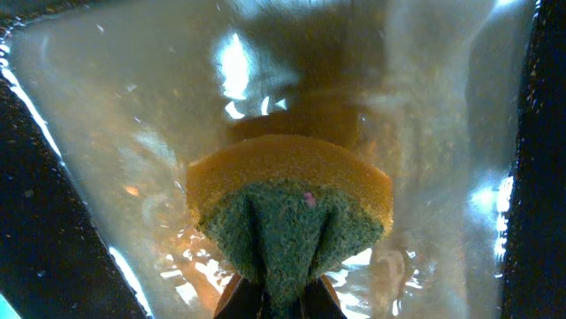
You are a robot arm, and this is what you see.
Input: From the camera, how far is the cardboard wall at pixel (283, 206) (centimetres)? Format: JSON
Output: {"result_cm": null}
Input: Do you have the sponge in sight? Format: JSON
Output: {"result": true}
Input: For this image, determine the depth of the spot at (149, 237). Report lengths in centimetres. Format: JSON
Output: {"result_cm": 13}
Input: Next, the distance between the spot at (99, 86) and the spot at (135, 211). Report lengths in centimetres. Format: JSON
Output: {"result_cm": 5}
